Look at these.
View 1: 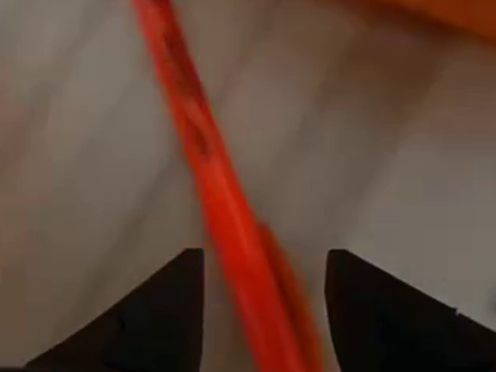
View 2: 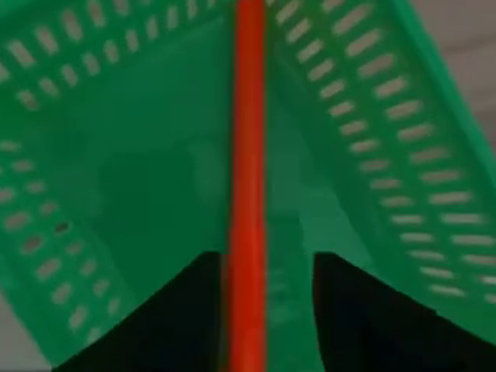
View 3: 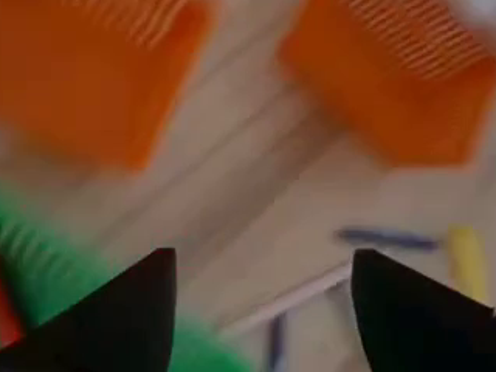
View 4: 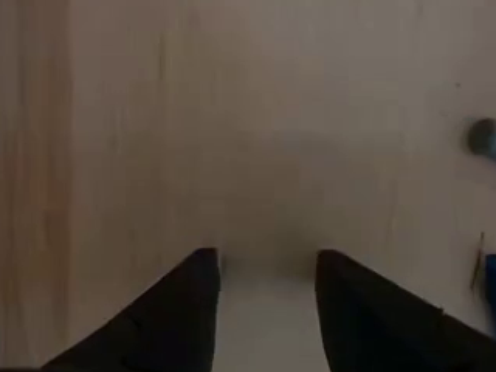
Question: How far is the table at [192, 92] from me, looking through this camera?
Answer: about 0.093 meters

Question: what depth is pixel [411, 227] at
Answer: about 0.104 meters

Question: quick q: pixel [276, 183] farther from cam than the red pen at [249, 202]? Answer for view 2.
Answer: yes

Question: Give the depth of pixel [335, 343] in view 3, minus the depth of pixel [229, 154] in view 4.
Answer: 0.231 meters

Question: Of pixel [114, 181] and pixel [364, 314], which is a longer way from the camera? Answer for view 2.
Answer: pixel [114, 181]

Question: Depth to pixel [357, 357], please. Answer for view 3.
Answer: about 0.332 meters

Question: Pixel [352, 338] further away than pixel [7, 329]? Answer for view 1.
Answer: no

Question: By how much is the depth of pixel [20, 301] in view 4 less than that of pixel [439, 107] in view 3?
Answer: 0.302 meters

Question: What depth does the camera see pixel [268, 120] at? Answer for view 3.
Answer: about 0.343 meters

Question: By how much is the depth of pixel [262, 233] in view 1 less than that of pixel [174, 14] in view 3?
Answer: 0.151 meters

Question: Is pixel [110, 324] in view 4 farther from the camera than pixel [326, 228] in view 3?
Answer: no

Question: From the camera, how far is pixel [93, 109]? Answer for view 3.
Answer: about 0.287 meters

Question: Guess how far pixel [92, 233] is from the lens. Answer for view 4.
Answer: about 0.096 meters

